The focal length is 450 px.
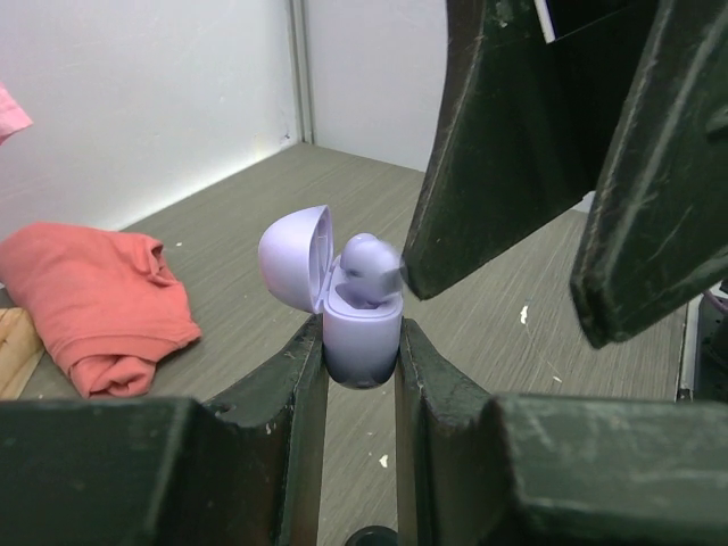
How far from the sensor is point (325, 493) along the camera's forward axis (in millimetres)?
333

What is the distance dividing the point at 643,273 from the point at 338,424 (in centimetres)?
34.6

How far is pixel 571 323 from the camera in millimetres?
477

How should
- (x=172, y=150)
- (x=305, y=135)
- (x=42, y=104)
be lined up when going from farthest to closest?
1. (x=305, y=135)
2. (x=172, y=150)
3. (x=42, y=104)

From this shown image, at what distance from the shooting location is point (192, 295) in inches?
20.56

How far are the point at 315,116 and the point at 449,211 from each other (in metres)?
0.878

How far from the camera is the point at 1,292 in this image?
1.720 feet

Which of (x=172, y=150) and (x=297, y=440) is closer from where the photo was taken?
(x=297, y=440)

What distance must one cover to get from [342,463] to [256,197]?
0.486 metres

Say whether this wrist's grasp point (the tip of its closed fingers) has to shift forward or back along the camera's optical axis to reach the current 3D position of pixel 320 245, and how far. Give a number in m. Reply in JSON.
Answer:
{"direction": "back", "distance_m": 0.028}

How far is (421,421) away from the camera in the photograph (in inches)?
2.89

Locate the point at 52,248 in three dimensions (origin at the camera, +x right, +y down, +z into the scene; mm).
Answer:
(-334, -28, 473)

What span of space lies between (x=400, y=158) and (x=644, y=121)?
0.818m

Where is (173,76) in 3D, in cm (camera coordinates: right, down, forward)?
(-29.1, -30.2, 67.3)

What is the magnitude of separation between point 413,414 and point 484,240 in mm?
58

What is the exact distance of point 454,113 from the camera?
0.117 m

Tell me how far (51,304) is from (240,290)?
0.613 feet

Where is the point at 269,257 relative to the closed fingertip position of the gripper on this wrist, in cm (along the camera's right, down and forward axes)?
(-2.2, -2.1, -3.8)

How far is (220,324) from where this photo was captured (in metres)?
0.481

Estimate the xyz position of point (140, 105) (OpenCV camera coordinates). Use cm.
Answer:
(-32.7, -24.8, 64.4)

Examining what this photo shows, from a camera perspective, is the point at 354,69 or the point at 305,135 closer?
the point at 354,69

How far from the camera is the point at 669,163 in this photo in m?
0.064

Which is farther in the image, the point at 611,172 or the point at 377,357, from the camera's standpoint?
the point at 377,357

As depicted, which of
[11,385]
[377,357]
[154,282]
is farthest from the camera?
[154,282]

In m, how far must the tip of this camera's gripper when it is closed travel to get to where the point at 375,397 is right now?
0.270

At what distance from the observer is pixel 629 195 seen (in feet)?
0.214

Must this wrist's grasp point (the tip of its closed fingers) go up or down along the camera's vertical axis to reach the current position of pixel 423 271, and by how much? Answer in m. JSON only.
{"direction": "up", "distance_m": 0.018}
